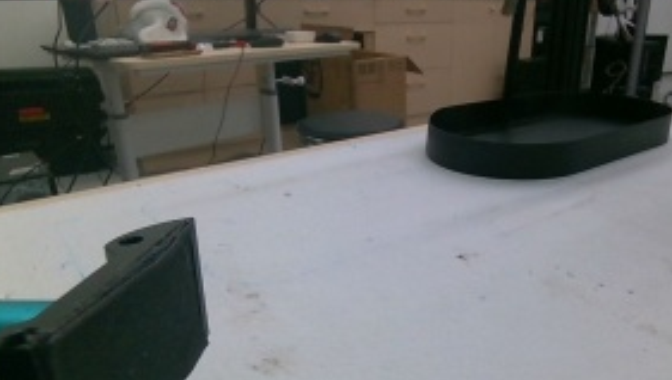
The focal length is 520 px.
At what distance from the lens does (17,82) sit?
2408mm

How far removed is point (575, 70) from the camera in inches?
108.75

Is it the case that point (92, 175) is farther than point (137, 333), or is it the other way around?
point (92, 175)

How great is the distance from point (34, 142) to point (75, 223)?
246.4cm

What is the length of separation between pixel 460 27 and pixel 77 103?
2.07 m

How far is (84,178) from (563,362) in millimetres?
2716

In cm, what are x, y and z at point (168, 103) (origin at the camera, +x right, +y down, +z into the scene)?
(-60.5, -31.4, 201.2)

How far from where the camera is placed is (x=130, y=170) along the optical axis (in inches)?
72.45

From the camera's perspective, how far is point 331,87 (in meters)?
2.39

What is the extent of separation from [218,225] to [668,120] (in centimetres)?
43.6

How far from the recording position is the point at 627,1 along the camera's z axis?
10.674ft

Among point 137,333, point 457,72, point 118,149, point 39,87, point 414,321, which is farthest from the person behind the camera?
point 457,72

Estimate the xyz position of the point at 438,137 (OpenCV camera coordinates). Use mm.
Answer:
(90, -45, 443)

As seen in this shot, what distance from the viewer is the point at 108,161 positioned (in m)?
2.65

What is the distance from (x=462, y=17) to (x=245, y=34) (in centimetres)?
167.8

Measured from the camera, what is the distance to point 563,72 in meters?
2.77

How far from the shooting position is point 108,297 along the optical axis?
2.63 inches

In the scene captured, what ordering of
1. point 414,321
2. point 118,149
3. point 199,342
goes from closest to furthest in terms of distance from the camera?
point 199,342 < point 414,321 < point 118,149

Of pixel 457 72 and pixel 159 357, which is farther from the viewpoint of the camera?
pixel 457 72

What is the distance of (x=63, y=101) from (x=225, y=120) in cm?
85.8

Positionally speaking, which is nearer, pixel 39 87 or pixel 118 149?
pixel 118 149

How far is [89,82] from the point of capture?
2503mm

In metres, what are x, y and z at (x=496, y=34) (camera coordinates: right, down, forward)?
(1.026, -0.990, 3.245)
